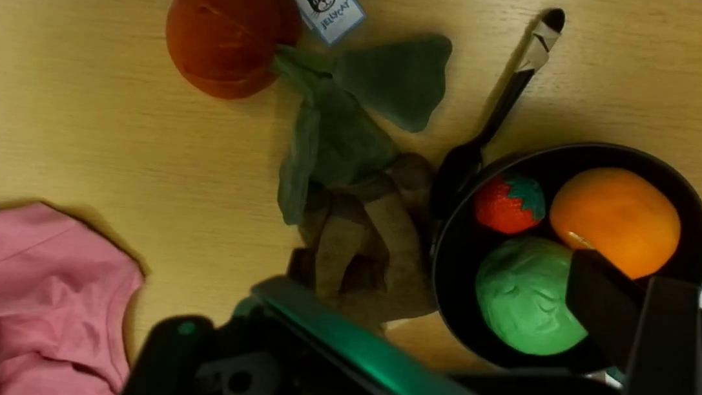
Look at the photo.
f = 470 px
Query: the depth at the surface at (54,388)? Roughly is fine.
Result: about 17 in
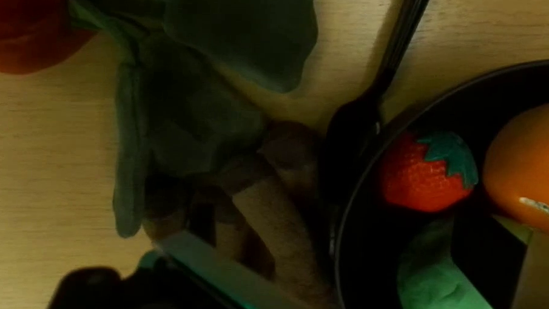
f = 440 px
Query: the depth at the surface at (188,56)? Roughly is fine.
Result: about 9 in
